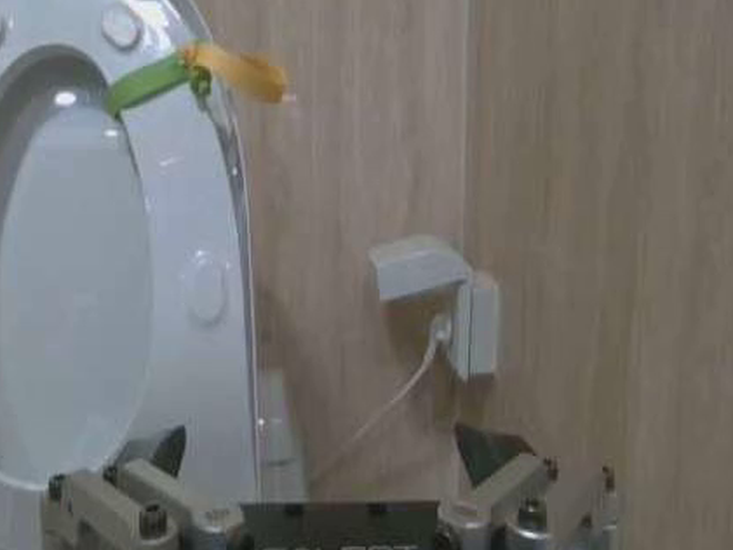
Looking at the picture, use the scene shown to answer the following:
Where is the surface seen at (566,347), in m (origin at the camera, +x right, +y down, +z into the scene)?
(0.207, 0.057, 0.616)

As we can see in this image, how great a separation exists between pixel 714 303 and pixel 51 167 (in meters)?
0.563

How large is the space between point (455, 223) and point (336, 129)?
19.5 cm

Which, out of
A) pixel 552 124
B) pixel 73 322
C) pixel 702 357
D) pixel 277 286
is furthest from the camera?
pixel 277 286

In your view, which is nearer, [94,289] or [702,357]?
[702,357]

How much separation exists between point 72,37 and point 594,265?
52.5 cm

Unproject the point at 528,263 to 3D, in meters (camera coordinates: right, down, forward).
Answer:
(0.189, -0.010, 0.691)

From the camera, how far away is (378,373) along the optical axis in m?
0.810

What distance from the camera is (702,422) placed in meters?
0.422

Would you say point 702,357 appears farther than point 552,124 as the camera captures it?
No

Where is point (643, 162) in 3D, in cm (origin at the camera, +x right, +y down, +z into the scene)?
(22.1, -6.8, 48.0)

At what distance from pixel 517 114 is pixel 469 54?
114 mm

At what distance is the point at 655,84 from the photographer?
0.463m

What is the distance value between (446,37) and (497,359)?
1.103 ft

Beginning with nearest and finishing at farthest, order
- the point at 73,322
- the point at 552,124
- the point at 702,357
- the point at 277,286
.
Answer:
the point at 702,357
the point at 73,322
the point at 552,124
the point at 277,286

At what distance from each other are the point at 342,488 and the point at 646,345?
0.484 m

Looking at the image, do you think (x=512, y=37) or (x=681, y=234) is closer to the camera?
(x=681, y=234)

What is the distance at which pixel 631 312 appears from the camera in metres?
0.502

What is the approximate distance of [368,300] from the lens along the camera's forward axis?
80.4cm

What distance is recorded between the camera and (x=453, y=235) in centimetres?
81.7

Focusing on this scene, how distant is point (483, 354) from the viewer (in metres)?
0.767

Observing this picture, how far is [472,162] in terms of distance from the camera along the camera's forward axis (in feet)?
2.656

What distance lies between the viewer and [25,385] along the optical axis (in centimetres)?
50.0
